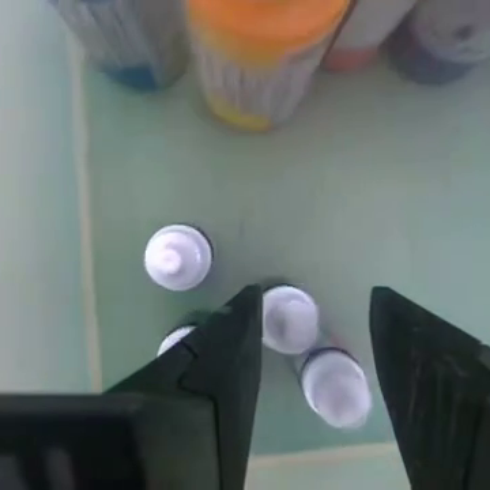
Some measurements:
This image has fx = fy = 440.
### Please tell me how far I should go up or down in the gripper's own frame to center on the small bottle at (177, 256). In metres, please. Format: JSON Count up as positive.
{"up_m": 0.017}

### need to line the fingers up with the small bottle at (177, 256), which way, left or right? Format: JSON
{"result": "left"}

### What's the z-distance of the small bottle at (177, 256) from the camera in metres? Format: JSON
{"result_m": 0.105}

